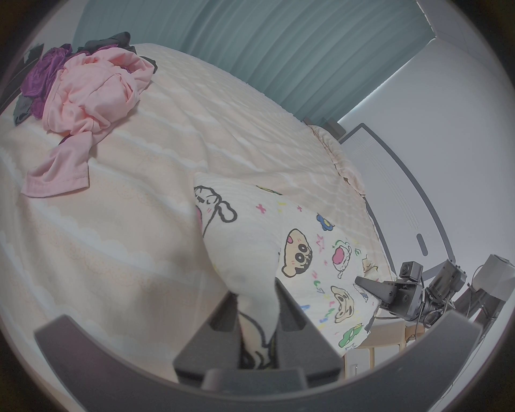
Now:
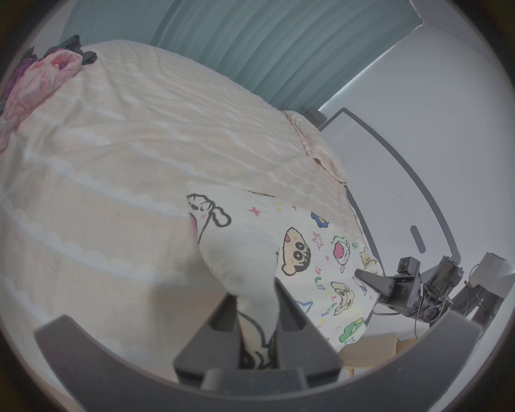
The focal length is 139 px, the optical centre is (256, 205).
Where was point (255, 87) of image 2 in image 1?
[282, 100]
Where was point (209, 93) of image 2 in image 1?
[274, 125]
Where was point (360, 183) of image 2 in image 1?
[377, 196]
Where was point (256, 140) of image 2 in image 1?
[319, 176]
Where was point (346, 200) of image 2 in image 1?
[366, 212]
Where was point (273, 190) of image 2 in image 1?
[338, 217]
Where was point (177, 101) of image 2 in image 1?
[270, 143]
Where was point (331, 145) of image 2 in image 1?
[351, 159]
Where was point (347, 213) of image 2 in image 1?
[369, 224]
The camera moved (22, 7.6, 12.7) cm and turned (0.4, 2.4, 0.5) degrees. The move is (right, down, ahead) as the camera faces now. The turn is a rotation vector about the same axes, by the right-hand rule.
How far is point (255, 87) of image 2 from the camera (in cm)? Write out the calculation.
Match in image 1: (282, 100)
Lens distortion: too large to triangulate
Depth by eye ≈ 109.4 cm
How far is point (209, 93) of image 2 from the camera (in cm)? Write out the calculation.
Match in image 1: (274, 125)
Lens distortion: too large to triangulate
Depth by eye ≈ 40.3 cm
